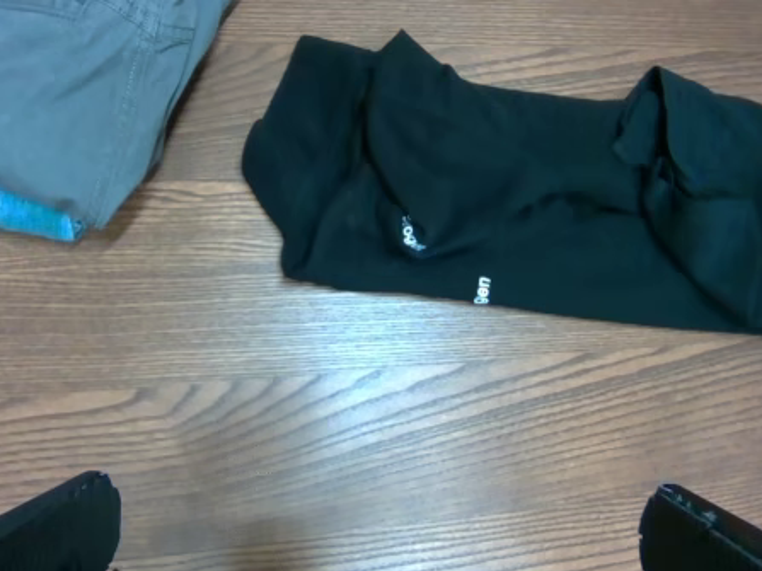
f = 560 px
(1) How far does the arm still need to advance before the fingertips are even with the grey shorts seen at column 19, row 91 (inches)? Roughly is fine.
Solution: 12in.
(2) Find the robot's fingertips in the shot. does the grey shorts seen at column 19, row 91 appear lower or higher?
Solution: Higher.
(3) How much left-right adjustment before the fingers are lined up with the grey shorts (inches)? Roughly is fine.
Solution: Left: 9in.
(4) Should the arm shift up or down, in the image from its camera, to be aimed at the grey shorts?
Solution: Up.
